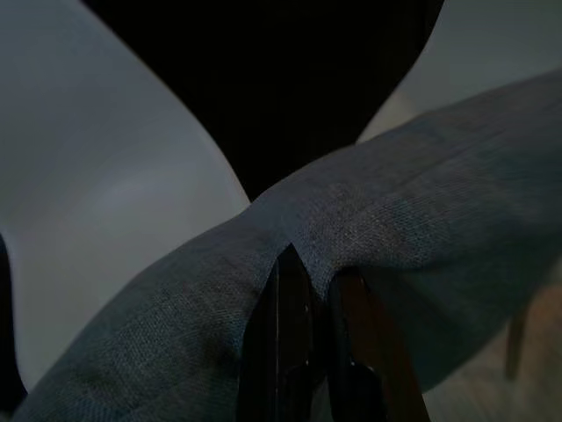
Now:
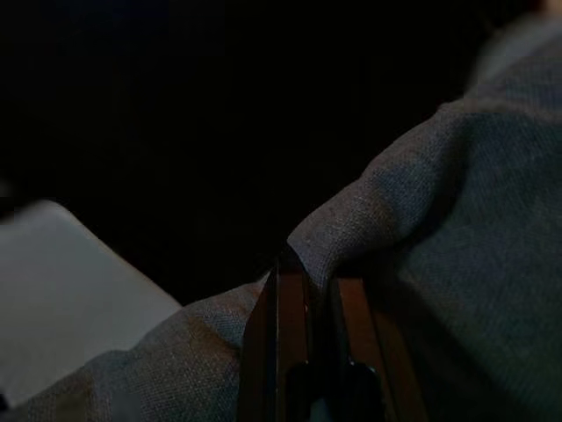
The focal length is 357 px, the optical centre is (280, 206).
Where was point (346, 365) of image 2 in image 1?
on the gripper
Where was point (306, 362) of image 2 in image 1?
on the gripper
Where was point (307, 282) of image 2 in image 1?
on the gripper
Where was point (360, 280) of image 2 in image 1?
on the gripper
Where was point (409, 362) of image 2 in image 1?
on the gripper
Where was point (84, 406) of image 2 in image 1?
on the gripper
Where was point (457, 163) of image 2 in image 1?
moved
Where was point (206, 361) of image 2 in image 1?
on the gripper
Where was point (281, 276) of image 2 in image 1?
on the gripper
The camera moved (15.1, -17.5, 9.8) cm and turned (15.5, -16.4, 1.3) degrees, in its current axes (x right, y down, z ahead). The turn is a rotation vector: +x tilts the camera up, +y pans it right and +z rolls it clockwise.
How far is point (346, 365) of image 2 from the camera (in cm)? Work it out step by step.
In image 1: it moves with the camera, so can't triangulate
Estimated depth ≈ 6.6 cm
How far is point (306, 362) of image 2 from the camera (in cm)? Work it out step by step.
In image 1: it moves with the camera, so can't triangulate
Estimated depth ≈ 6.5 cm
